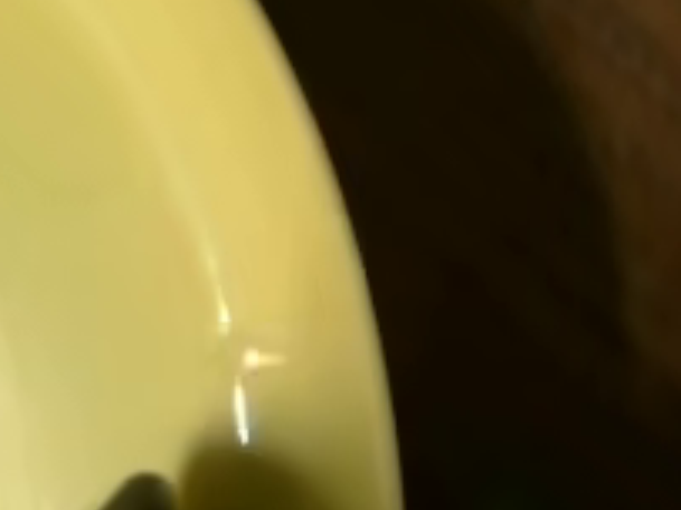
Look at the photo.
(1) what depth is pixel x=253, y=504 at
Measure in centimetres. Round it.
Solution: 10cm
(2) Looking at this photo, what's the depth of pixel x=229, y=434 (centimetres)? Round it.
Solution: 10cm
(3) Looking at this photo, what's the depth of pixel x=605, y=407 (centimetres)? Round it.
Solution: 12cm
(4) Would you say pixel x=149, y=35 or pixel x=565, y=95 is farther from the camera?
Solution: pixel x=565, y=95
